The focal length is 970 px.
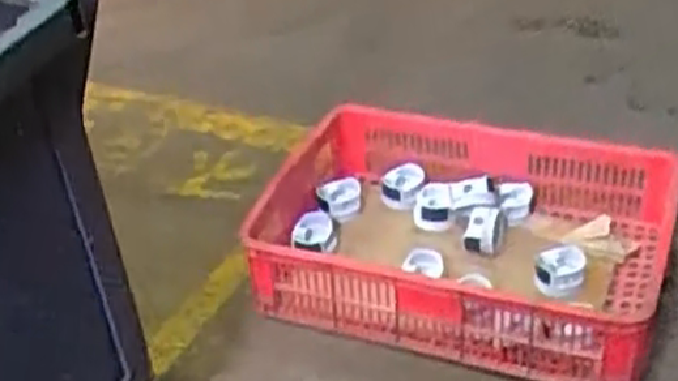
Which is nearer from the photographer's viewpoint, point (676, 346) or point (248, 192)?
point (676, 346)

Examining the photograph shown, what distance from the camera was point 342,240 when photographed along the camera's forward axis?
1702 mm

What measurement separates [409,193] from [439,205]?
0.179 feet

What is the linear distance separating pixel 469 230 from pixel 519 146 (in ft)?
0.593

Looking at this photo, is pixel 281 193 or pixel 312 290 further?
pixel 281 193

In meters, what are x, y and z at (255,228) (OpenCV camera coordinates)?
(-0.134, 0.062, 1.561)

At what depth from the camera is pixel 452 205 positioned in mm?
1624

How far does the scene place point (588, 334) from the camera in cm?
136.1

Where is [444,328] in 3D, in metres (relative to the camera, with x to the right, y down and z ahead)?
(0.154, 0.200, 1.412)

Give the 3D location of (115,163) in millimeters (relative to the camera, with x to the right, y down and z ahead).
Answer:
(-409, -49, 1793)

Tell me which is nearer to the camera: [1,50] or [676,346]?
[1,50]

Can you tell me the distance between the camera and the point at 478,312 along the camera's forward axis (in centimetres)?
138.9

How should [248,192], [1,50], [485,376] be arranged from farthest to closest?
[248,192], [485,376], [1,50]

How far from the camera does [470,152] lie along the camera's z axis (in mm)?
1723

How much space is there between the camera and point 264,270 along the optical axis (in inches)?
56.57

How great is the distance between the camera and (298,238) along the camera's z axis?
157.4 cm

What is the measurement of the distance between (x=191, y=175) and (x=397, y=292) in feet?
1.763

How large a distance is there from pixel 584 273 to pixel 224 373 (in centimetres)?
57.5

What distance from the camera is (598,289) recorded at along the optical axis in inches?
60.72

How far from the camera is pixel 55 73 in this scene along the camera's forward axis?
882 mm

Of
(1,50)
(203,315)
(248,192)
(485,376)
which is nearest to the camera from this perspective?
(1,50)

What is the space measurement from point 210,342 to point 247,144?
0.552 metres

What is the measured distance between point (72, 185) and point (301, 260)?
1.612 ft
